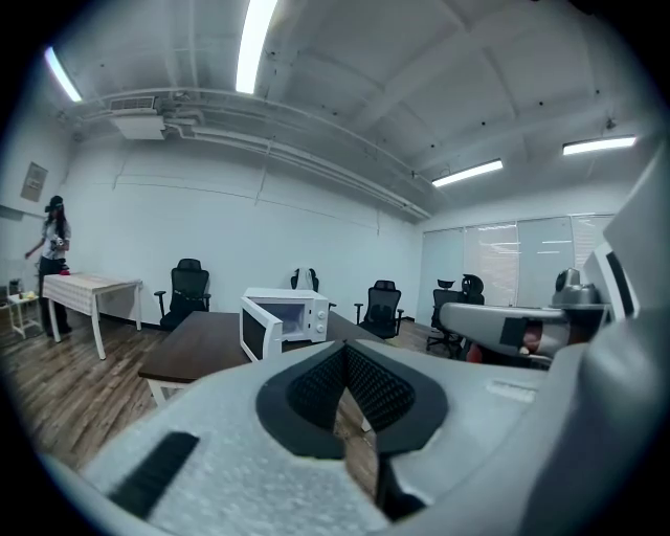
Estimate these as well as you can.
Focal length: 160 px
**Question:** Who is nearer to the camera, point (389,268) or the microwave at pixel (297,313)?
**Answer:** The microwave at pixel (297,313), it seems.

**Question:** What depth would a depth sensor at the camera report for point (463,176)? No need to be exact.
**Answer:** About 192 centimetres.

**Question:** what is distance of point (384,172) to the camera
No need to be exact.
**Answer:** Estimated at 313 centimetres.

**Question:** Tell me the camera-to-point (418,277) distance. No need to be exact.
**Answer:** Point (418,277) sits about 377 centimetres away.

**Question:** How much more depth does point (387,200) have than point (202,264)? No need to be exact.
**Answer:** Point (387,200) is farther by 118 centimetres.

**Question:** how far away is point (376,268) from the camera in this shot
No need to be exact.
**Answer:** The depth is 333 centimetres.

